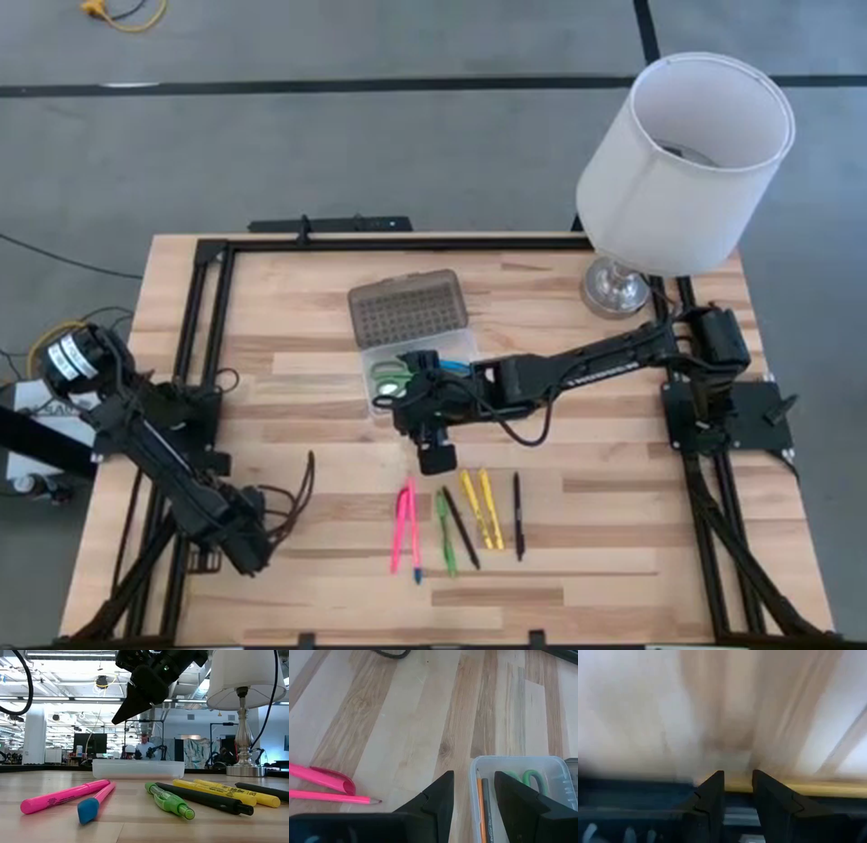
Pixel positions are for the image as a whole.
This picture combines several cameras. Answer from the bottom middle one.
The gap from the gripper tips to the green-handled scissors at [526, 778] is around 152 mm.
